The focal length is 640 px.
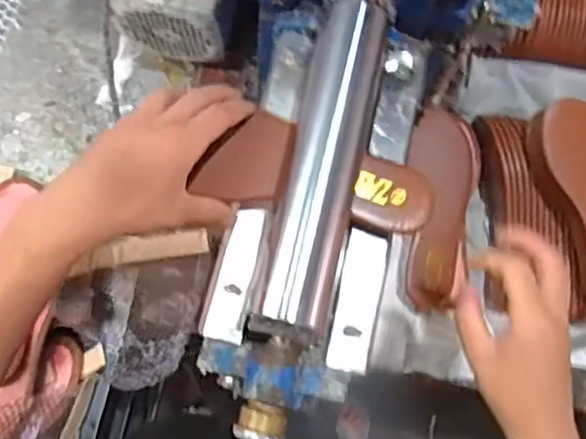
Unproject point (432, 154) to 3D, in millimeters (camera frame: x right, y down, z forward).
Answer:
(161, -77, 741)

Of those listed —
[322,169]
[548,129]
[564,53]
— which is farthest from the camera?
[564,53]

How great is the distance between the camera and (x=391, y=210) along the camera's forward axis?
50.4 centimetres

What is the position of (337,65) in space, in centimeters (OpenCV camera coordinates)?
(3.4, -11.7, 47.9)

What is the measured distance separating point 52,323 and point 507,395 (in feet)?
1.50

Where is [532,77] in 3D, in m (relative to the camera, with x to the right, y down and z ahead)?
(0.301, -0.179, 0.800)

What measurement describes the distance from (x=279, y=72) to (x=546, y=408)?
0.33 metres

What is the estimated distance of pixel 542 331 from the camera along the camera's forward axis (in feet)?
1.54

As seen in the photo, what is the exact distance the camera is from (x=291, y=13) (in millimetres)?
553

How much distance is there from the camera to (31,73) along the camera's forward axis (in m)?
0.80

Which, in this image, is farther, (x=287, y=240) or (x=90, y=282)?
(x=90, y=282)

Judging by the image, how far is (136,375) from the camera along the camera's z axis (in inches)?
29.76

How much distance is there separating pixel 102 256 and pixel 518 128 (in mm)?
503

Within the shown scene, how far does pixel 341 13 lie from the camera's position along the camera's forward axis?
489 millimetres

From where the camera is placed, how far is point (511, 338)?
0.47m

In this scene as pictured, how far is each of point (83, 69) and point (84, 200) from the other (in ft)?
1.51

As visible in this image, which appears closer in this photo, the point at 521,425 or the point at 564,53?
the point at 521,425

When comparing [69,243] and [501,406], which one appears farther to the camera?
[501,406]

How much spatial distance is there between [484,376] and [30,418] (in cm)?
43.2

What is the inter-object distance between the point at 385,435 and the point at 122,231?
1.19 m

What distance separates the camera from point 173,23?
0.71m

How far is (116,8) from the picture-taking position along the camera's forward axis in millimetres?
699

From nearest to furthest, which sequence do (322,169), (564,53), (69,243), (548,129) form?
(69,243) < (322,169) < (548,129) < (564,53)
